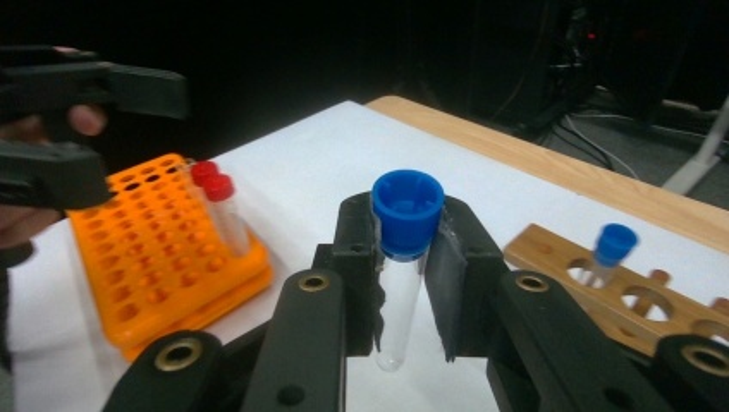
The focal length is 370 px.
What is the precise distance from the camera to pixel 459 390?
9.89 inches

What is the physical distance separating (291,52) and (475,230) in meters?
1.195

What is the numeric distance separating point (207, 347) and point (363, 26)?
5.066ft

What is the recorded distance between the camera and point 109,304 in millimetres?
274

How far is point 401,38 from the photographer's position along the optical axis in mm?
1534

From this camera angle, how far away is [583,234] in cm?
35.2

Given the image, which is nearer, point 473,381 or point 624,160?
point 473,381

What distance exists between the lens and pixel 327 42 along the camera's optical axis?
127.7 cm

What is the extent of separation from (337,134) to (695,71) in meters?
1.875

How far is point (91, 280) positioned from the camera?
0.296m

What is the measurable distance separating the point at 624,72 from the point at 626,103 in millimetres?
139

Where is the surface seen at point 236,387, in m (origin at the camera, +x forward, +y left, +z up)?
(0.059, 0.020, -0.029)

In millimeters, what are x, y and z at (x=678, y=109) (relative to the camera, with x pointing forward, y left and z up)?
(1753, -1492, 463)

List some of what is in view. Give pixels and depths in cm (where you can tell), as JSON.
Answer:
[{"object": "orange rack", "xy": [159, 253], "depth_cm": 31.8}, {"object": "blue cap", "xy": [406, 213]}]

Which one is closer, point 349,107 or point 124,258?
point 124,258

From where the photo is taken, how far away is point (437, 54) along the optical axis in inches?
61.06

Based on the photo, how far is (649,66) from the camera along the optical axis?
1.419m

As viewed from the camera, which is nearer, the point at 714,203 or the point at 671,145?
the point at 714,203
